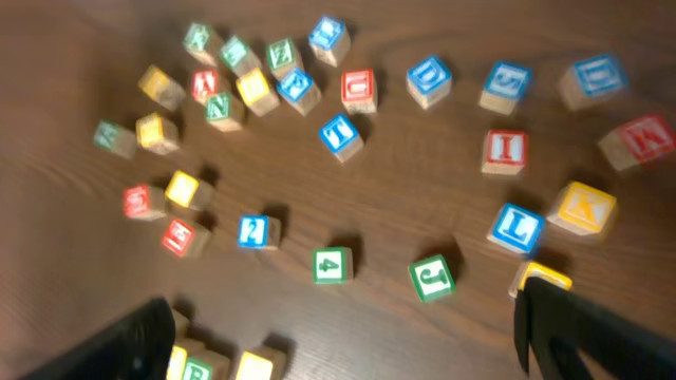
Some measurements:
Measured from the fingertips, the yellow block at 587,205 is 25.2 centimeters away.
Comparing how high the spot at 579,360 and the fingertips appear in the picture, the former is lower.
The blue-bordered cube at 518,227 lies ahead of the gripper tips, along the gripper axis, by 16.1 centimeters.
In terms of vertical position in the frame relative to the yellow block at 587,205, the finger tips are further down.
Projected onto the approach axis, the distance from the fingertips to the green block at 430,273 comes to 15.5 centimeters.
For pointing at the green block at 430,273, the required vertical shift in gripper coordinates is down.
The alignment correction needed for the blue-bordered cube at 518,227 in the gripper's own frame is 14.3 centimeters to the right and 6.8 centimeters down.
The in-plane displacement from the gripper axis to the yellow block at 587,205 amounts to 19.1 centimeters to the right and 4.7 centimeters down.
